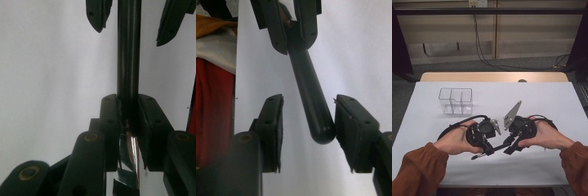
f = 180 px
Need the closer of the point at [180, 147] and the point at [7, 101] to the camera.
The point at [180, 147].
What depth does the camera see the point at [166, 24] at? Round it. Say it as you would aloud.
Eight centimetres.
Of the two, the point at [67, 115] and the point at [126, 134], which one is farther back?
The point at [67, 115].
How far do you reckon the point at [166, 24] is from the point at [7, 101]? Round it. Say it as you would aloud.
Sixteen centimetres.
Let me know whether the point at [168, 73] is farther from the camera than 40 centimetres.
No.
what depth is the point at [42, 50] at
Round it. Say it as you would aloud.
Eighteen centimetres.
